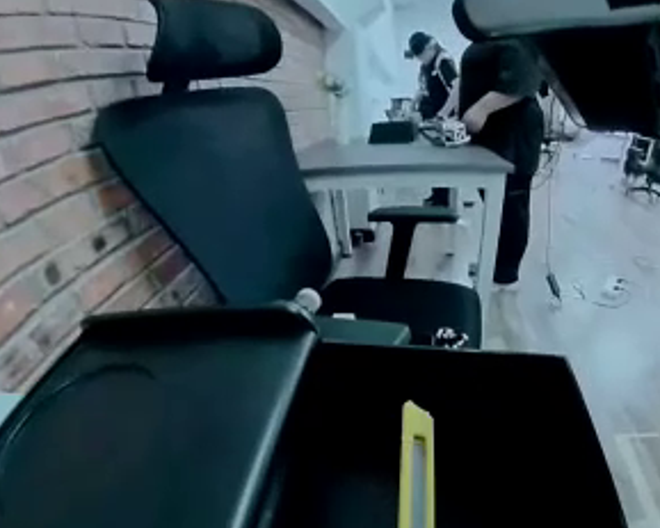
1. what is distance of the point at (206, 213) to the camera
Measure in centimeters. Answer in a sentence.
The depth of the point at (206, 213) is 71.3 cm.
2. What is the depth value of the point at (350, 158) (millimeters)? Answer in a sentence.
The distance from the camera to the point at (350, 158) is 1199 mm.
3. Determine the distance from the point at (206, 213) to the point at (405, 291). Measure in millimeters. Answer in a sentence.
The point at (206, 213) and the point at (405, 291) are 525 mm apart.
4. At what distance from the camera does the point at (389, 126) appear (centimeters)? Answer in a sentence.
The distance between the lens and the point at (389, 126) is 167.3 cm.
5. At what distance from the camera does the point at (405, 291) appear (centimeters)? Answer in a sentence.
Along the camera's viewing axis, the point at (405, 291) is 93.0 cm out.
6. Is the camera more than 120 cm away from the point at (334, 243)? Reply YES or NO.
YES
